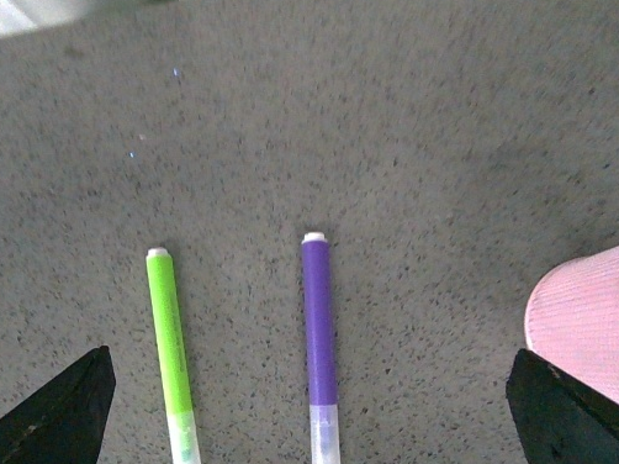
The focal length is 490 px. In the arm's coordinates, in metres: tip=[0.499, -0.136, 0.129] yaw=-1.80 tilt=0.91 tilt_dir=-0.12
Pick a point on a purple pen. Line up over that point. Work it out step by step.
Purple pen: at (324, 430)
Spot straight below the gripper: (315, 426)
Gap right in the image ≈ 0.006 m
Gap up in the image ≈ -0.002 m
Image right, in the arm's axes = (cos(yaw), sin(yaw)) = (cos(-1.80), sin(-1.80)) = (-0.227, -0.974)
Image up, in the arm's axes = (-sin(yaw), cos(yaw)) = (0.974, -0.227)
Move = gap right × image right + gap up × image up = 0.006 × (-0.227, -0.974) + (-0.002) × (0.974, -0.227) = (-0.003, -0.005) m
Target = tip + move = (0.499, -0.136) + (-0.003, -0.005) = (0.496, -0.141) m
Distance to move = √((-0.003)² + (-0.005)²) = 0.006 m
Already lined up (within 0.02 m)? 0.006 < 0.02, so yes
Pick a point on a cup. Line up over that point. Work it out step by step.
Cup: at (590, 310)
Spot straight below the gripper: (315, 426)
Gap right in the image ≈ 0.119 m
Gap up in the image ≈ 0.044 m
Image right, in the arm's axes = (cos(yaw), sin(yaw)) = (cos(-1.80), sin(-1.80)) = (-0.227, -0.974)
Image up, in the arm's axes = (-sin(yaw), cos(yaw)) = (0.974, -0.227)
Move = gap right × image right + gap up × image up = 0.119 × (-0.227, -0.974) + 0.044 × (0.974, -0.227) = (0.016, -0.126) m
Target = tip + move = (0.499, -0.136) + (0.016, -0.126) = (0.515, -0.262) m
Distance to move = √(0.016² + (-0.126)²) = 0.127 m
Already lined up (within 0.02 m)? 0.127 ≥ 0.02, so no
